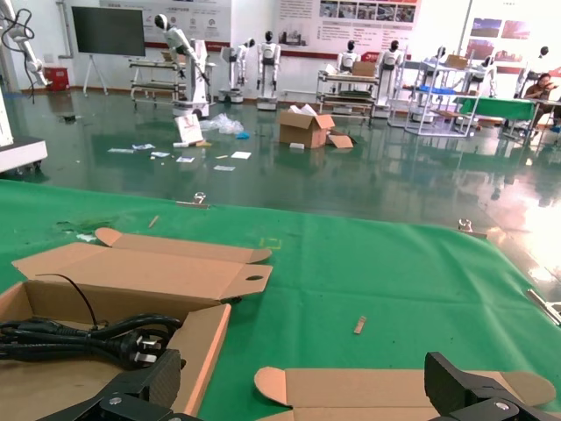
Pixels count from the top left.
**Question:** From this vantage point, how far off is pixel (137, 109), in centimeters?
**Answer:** 529.7 centimeters.

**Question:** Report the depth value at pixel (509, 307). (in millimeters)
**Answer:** 496 millimeters.

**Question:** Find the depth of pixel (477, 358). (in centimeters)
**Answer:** 40.7 centimeters.

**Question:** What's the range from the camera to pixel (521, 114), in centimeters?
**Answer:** 439.1 centimeters.

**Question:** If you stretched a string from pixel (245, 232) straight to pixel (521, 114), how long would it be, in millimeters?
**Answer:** 5057 millimeters.

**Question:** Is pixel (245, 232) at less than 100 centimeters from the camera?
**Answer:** Yes.

